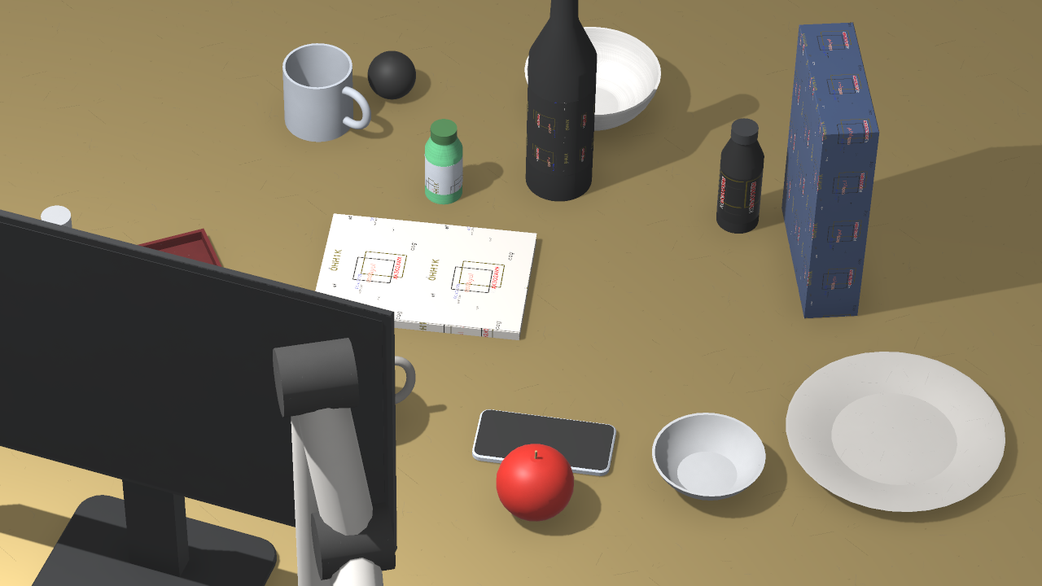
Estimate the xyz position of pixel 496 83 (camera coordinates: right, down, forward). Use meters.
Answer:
(-0.029, -0.247, 4.134)

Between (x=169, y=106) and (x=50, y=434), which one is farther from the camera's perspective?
(x=169, y=106)

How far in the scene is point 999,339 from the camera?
3.85 meters

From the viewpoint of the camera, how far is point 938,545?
363.1cm

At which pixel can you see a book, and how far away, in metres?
(431, 273), 3.887 metres

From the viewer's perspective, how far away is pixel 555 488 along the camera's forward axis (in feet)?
11.81

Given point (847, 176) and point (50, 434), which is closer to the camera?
point (50, 434)

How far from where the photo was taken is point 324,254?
390.6 centimetres

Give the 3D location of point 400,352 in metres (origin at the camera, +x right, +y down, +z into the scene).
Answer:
(-0.131, 0.065, 3.816)

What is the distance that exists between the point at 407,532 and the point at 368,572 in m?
0.48

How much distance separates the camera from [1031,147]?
4.07 m

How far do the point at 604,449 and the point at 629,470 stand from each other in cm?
3.5

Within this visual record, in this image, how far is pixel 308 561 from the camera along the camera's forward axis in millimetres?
3243

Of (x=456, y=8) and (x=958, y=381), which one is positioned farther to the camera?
(x=456, y=8)

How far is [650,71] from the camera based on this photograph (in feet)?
13.43

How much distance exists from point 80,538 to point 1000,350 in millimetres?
1020

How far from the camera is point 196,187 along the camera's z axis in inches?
157.37

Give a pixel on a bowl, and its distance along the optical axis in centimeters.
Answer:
(708, 456), 371.0 centimeters

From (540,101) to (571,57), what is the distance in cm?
7.2
